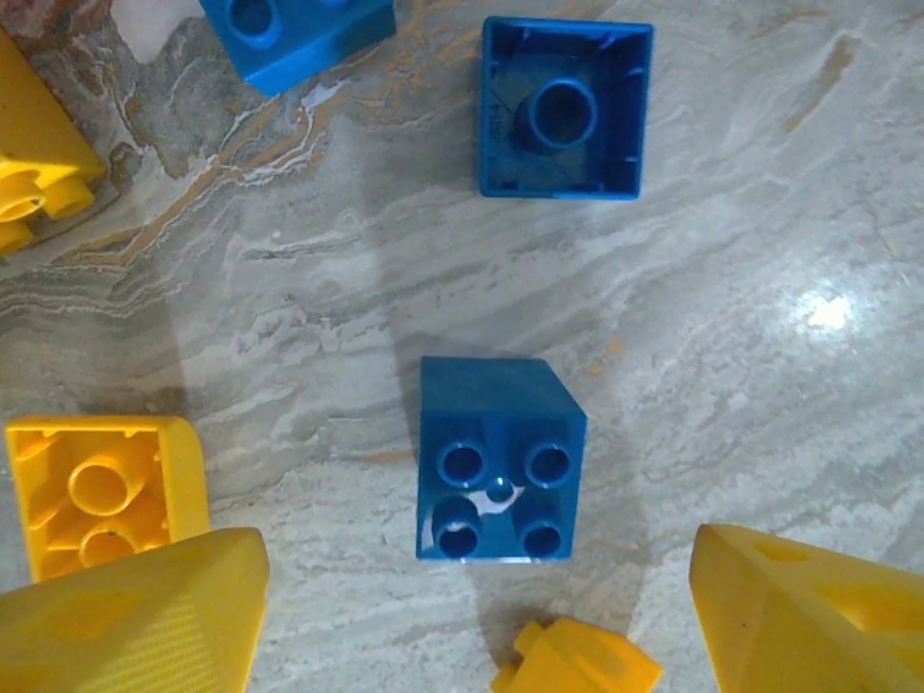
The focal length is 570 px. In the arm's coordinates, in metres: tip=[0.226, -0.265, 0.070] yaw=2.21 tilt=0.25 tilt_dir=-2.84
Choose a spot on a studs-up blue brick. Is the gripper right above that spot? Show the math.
Studs-up blue brick: pixel (498, 477)
Going straight down, the gripper lands at: (471, 520)
Error right in the image ≈ 0.005 m
Error up in the image ≈ 0.007 m
Image right, in the arm's axes = (cos(yaw), sin(yaw)) = (cos(2.21), sin(2.21)) = (-0.597, 0.803)
Image up, in the arm's axes = (-sin(yaw), cos(yaw)) = (-0.803, -0.597)
Move = error right * image right + error up * image up = 0.005 * (-0.597, 0.803) + 0.007 * (-0.803, -0.597) = (-0.009, 0.000) m
Goal = tip + move = (0.226, -0.265) + (-0.009, 0.000) = (0.217, -0.265) m
Length of the move = sqrt((-0.009)^2 + 0.000^2) = 0.009 m
Lined up (within 0.02 m)? 0.009 < 0.02, so yes
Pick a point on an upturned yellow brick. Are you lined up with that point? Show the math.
Upturned yellow brick: pixel (94, 491)
Going straight down, the gripper lands at: (471, 520)
Error right in the image ≈ -0.081 m
Error up in the image ≈ -0.002 m
Image right, in the arm's axes = (cos(yaw), sin(yaw)) = (cos(2.21), sin(2.21)) = (-0.597, 0.803)
Image up, in the arm's axes = (-sin(yaw), cos(yaw)) = (-0.803, -0.597)
Move = error right * image right + error up * image up = -0.081 * (-0.597, 0.803) + (-0.002) * (-0.803, -0.597) = (0.050, -0.064) m
Goal = tip + move = (0.226, -0.265) + (0.050, -0.064) = (0.276, -0.329) m
Length of the move = sqrt(0.050^2 + (-0.064)^2) = 0.081 m
Lined up (within 0.02 m)? 0.081 >= 0.02, so no
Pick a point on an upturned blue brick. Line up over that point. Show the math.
Upturned blue brick: pixel (563, 109)
Going straight down, the gripper lands at: (471, 520)
Error right in the image ≈ 0.019 m
Error up in the image ≈ 0.076 m
Image right, in the arm's axes = (cos(yaw), sin(yaw)) = (cos(2.21), sin(2.21)) = (-0.597, 0.803)
Image up, in the arm's axes = (-sin(yaw), cos(yaw)) = (-0.803, -0.597)
Move = error right * image right + error up * image up = 0.019 * (-0.597, 0.803) + 0.076 * (-0.803, -0.597) = (-0.072, -0.030) m
Goal = tip + move = (0.226, -0.265) + (-0.072, -0.030) = (0.154, -0.295) m
Length of the move = sqrt((-0.072)^2 + (-0.030)^2) = 0.078 m
Lined up already (within 0.02 m)? 0.078 >= 0.02, so no
